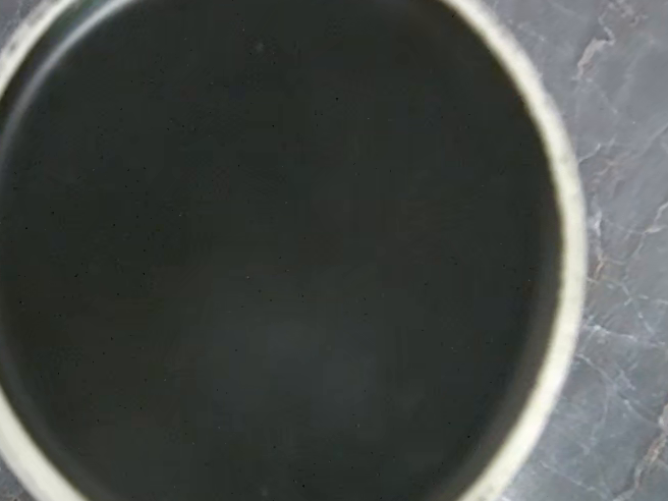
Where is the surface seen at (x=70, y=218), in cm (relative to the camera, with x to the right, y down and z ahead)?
(-3.2, -0.4, 7.9)

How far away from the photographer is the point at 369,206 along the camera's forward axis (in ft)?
0.297

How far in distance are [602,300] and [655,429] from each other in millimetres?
34

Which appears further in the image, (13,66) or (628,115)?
(628,115)

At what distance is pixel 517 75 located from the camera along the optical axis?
0.095 metres

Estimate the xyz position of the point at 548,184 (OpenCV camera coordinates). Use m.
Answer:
(0.024, -0.007, 0.095)

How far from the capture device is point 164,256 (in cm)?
8.3

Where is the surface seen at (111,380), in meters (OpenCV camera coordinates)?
(-0.027, 0.015, 0.079)

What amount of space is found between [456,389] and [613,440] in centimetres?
13.1

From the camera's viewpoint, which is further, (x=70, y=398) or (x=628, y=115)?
(x=628, y=115)

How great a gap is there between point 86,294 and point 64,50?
0.029 m

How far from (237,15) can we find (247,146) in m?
0.015

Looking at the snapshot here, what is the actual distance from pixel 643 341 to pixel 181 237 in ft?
0.526

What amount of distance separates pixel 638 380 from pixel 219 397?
155 millimetres

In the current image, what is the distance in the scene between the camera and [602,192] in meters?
0.211

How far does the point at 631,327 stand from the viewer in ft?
0.688

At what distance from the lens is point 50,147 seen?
7.9 cm

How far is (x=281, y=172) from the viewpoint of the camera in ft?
0.289

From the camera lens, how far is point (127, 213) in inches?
3.22

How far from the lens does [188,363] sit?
8.2cm
